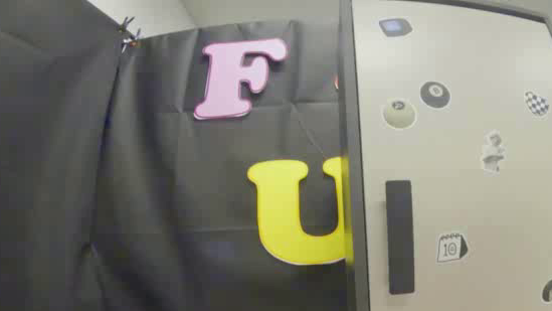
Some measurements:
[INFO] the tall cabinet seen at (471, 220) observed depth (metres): 0.351
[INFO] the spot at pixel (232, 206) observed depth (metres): 0.862
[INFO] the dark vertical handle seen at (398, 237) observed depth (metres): 0.352
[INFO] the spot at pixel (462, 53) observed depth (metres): 0.417
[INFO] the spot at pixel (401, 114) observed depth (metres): 0.404
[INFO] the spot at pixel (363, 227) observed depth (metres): 0.375
